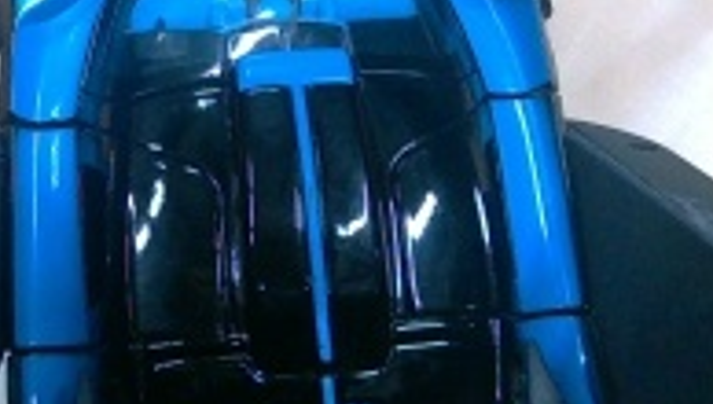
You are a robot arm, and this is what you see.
Camera-to-pixel <196, 163> range (centimetres)? Answer: 7.8 centimeters
how far apart pixel <578, 369> and the car near <284, 112>
(in centimetres) Answer: 3.8 centimeters
distance from pixel <501, 339> to pixel <376, 391> (centimetres)? Answer: 1.3 centimeters
Looking at this photo, what's the depth of pixel <578, 369> (centimetres)? Answer: 8.3 centimeters
